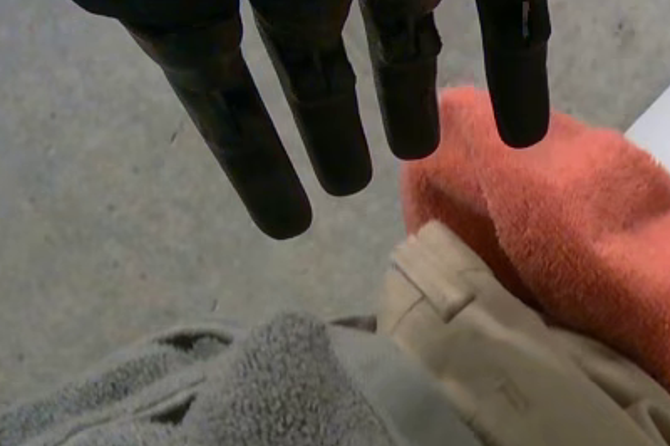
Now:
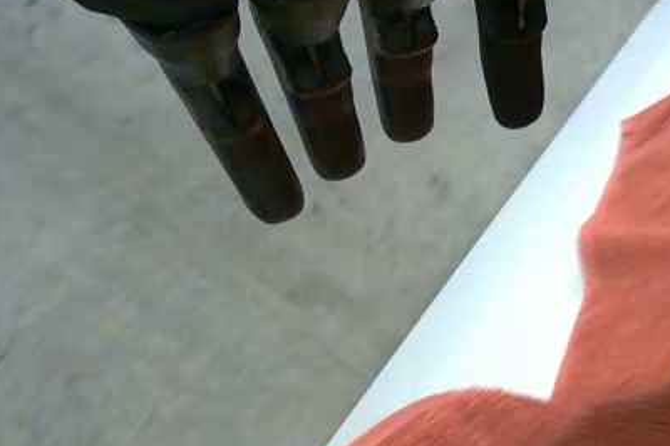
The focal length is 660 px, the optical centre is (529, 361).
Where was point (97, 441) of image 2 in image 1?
[255, 243]
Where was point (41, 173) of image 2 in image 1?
out of view
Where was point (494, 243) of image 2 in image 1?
out of view
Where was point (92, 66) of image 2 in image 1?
out of view
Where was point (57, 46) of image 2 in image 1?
out of view
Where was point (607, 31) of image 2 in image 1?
out of view
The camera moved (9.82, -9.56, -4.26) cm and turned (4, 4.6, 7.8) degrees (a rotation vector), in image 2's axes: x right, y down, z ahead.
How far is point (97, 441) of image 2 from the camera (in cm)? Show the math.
Same point in image 1: (255, 243)
Lens distortion: small
With the camera's turn undone = (255, 243) rotated by (-4, -4.6, -7.8) degrees = (182, 329)
Parallax in y = 329 - 441 = -112 px
Pixels from centre = 329 - 361 = -32 px
Depth = (focal length × move down - pixels from centre × move ahead) / parallax = (660 × (-9.56) - (-32) × (-4.26)) / (-112) = (-6309.6 - 136.32) / (-112) = -6445.92 / (-112) = 57.6 cm
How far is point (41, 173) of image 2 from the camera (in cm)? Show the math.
Same point in image 1: out of view, so can't triangulate
Depth ≈ 54.8 cm
